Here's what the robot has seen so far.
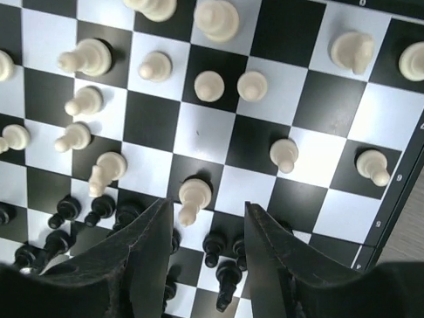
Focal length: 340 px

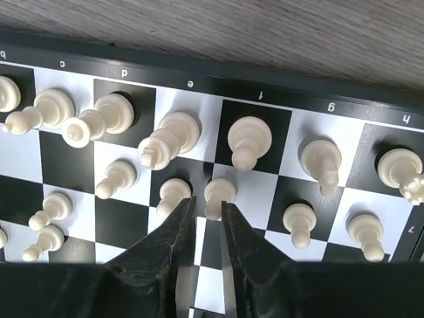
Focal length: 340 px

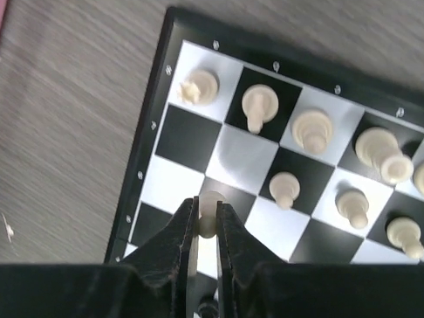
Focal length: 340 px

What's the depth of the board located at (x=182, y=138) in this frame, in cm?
18.8 centimeters

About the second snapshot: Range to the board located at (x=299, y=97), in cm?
14.9 centimeters

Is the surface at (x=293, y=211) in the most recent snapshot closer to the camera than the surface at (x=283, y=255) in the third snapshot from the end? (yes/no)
no

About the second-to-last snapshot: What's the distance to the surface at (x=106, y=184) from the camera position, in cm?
15.8 centimeters

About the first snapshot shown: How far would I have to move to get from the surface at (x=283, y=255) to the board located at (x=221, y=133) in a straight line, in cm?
11.7 centimeters

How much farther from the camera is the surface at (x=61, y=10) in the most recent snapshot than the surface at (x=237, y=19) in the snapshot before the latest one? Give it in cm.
4.0 centimeters

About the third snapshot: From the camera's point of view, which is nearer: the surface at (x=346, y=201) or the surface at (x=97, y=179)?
the surface at (x=346, y=201)

